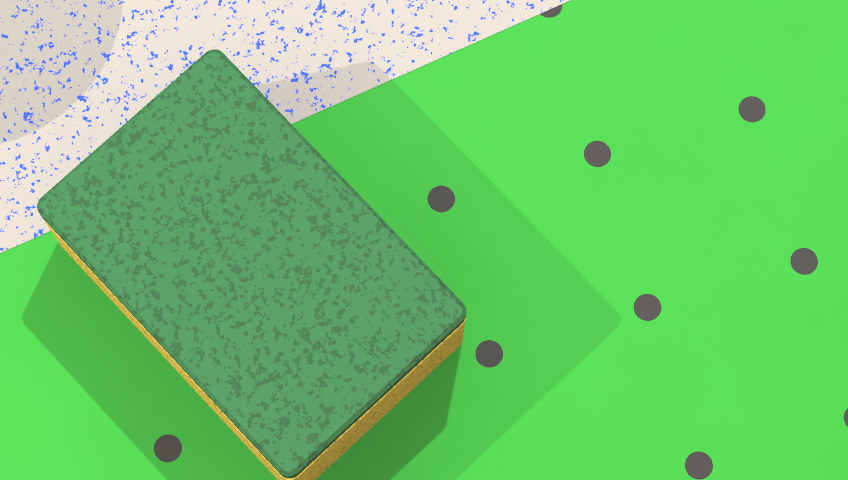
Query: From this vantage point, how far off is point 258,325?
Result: 54.6 centimeters
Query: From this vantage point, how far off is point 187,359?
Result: 54.4 centimeters
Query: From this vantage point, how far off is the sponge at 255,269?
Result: 54.9 centimeters
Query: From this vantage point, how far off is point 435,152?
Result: 59.5 centimeters
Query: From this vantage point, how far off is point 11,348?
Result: 58.3 centimeters
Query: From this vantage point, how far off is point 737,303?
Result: 58.7 centimeters
